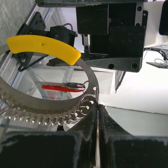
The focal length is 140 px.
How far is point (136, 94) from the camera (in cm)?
186.9
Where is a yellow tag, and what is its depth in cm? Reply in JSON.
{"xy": [42, 46], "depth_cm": 12.7}
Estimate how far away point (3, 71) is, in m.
0.37
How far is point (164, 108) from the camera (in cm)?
222.5
